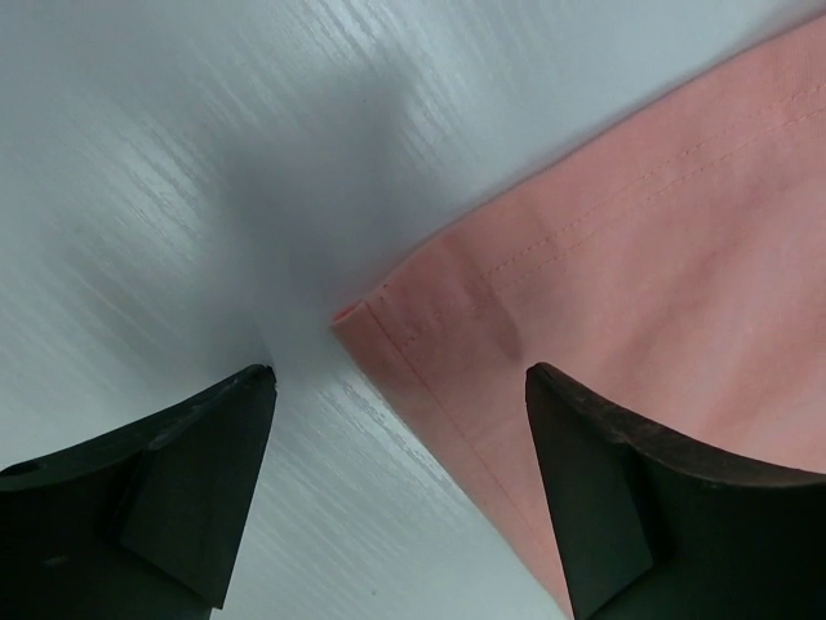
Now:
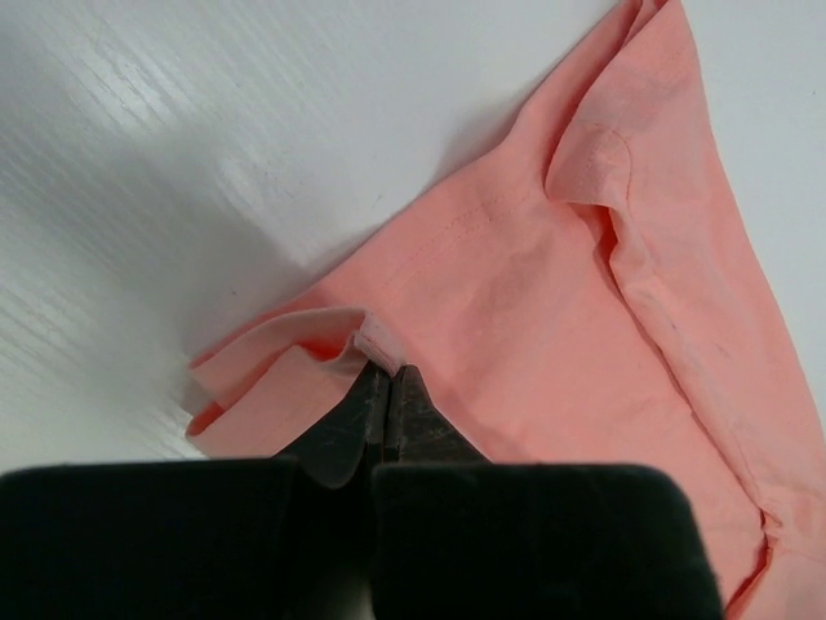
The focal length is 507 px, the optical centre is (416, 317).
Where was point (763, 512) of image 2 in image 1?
out of view
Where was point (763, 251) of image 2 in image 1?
out of view
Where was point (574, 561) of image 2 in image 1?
on the gripper
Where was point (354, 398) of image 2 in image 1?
on the gripper
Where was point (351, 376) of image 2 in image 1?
moved
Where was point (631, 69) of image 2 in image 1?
out of view
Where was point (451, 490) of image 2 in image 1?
on the gripper
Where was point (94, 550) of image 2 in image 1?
on the gripper
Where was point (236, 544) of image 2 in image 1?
on the gripper
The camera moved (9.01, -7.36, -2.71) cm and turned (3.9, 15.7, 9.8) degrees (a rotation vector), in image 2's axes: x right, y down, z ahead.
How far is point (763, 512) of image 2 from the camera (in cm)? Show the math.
In image 1: out of view, so can't triangulate
Estimated depth ≈ 36.8 cm
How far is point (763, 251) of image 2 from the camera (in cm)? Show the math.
In image 1: out of view, so can't triangulate
Estimated depth ≈ 29.1 cm
